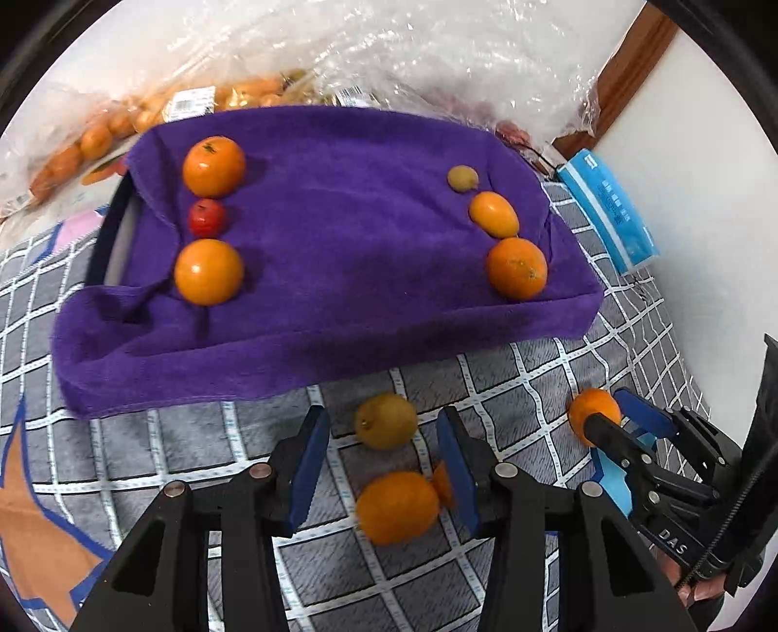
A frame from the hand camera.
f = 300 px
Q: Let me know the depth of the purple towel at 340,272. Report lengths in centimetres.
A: 16.4 centimetres
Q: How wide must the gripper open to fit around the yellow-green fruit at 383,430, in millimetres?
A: 28 millimetres
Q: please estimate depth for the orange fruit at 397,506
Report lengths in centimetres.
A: 10.6 centimetres
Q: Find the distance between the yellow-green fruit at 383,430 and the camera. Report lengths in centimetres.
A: 12.2 centimetres
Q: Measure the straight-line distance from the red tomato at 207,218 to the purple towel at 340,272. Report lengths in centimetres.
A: 8.5 centimetres
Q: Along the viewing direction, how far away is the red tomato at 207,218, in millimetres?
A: 138 millimetres
